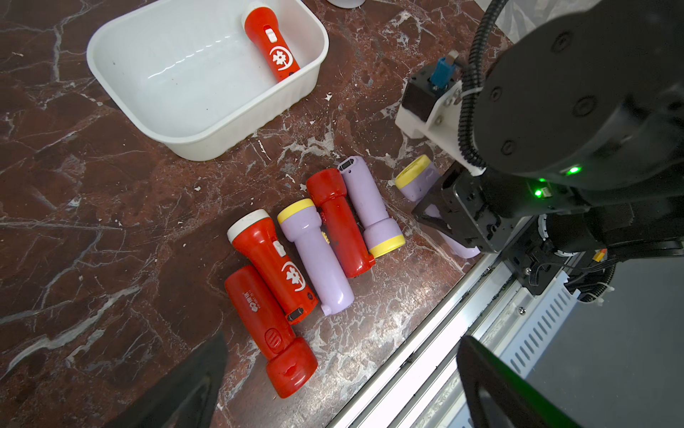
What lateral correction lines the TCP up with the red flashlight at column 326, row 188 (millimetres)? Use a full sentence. The left/right displacement of the red flashlight at column 326, row 188 relative to the tool tip is 16 millimetres to the left.
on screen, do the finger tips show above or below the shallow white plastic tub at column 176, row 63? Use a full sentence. In the camera image, the finger tips are below the shallow white plastic tub at column 176, row 63.
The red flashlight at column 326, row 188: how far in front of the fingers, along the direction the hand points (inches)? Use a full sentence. Only counting the approach direction, the red flashlight at column 326, row 188 is forward of the fingertip plane by 7.8 inches.
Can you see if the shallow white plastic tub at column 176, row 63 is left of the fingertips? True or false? True.
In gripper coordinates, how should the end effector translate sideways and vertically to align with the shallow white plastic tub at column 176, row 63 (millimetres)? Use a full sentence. The in-plane displacement from the gripper axis to the shallow white plastic tub at column 176, row 63 amounts to 219 millimetres to the left and 111 millimetres up.
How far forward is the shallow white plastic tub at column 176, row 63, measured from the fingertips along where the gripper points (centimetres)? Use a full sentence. Only counting the approach direction, the shallow white plastic tub at column 176, row 63 is forward of the fingertip plane by 31.0 centimetres.
